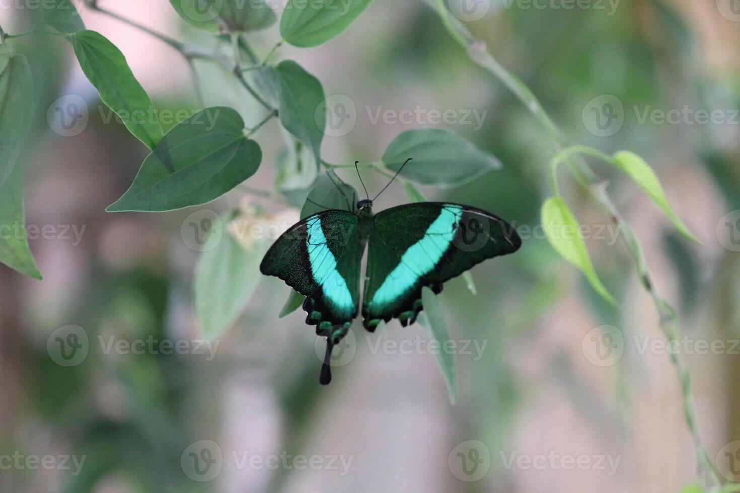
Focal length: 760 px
estimated depth of the green leaf at column 193, row 164: 242 mm
measured depth of the surface at column 233, row 147: 255 mm
the surface at column 341, row 318 distance from viewpoint: 258 mm
